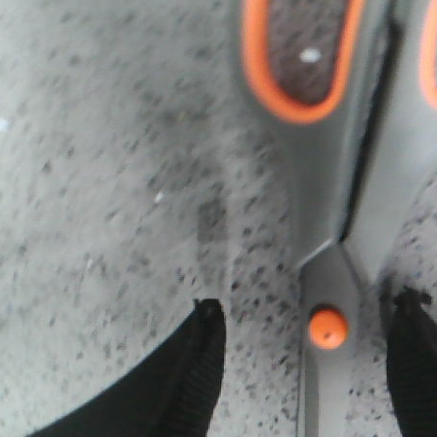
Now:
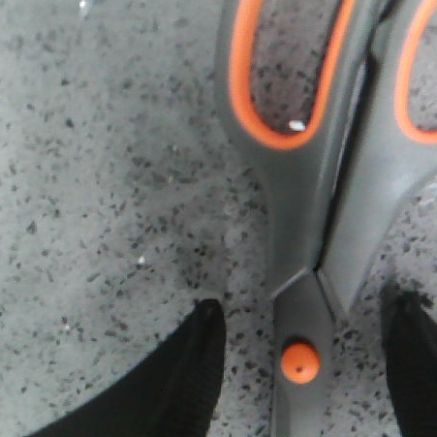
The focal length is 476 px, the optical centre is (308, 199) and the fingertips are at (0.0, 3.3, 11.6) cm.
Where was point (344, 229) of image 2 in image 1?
[370, 201]
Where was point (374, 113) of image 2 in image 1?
[398, 82]
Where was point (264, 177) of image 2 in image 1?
[283, 148]
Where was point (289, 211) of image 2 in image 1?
[311, 184]
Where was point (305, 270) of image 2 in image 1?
[331, 241]
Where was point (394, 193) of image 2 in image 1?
[421, 165]
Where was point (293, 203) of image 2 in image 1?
[315, 174]
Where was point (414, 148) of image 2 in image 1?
out of view
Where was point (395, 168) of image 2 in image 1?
[422, 139]
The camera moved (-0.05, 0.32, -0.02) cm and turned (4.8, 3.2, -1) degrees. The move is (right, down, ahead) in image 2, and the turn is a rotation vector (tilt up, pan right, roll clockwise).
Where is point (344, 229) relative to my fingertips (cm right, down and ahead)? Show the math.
In image 1: (370, 201)
Lens distortion: small
Corrected for the turn = (370, 201) rotated by (-4.8, -3.2, 1) degrees = (343, 242)
Disparity in y = 242 - 229 = 13 px
Pixels from centre = 242 - 199 = 43 px
Depth = (focal length * move down - pixels from centre * move ahead) / disparity = (476 * 0.32 - 43 * (-0.02)) / 13 = (152.32 - (-0.86)) / 13 = 153.18 / 13 = 11.8 cm
Right of the camera = (x - centre x) * depth / focal length = (344 - 308) * 11.8 / 476 = 0.9 cm
Down from the camera = (y - centre y) * depth / focal length = (229 - 199) * 11.8 / 476 = 0.7 cm
From the fingertips = (right, down, depth) - fingertips = (0.9, 0.7, 11.8) - (0.0, 3.3, 11.6) = (0.9, -2.6, 0.2) cm
Is that point where the fingertips would close? no
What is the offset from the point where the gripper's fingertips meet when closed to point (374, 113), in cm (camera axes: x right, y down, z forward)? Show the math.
In image 1: (398, 82)
Lens distortion: small
Corrected for the turn = (398, 82) rotated by (-4.8, -3.2, 1) degrees = (371, 126)
Disparity in y = 126 - 113 = 13 px
Pixels from centre = 126 - 199 = -73 px
Depth = (focal length * move down - pixels from centre * move ahead) / disparity = (476 * 0.32 - (-73) * (-0.02)) / 13 = (152.32 - 1.46) / 13 = 150.86 / 13 = 11.6 cm
Right of the camera = (x - centre x) * depth / focal length = (374 - 308) * 11.6 / 476 = 1.6 cm
Down from the camera = (y - centre y) * depth / focal length = (113 - 199) * 11.6 / 476 = -2.1 cm
From the fingertips = (right, down, depth) - fingertips = (1.6, -2.1, 11.6) - (0.0, 3.3, 11.6) = (1.6, -5.4, 0.0) cm
Is that point where the fingertips would close? no
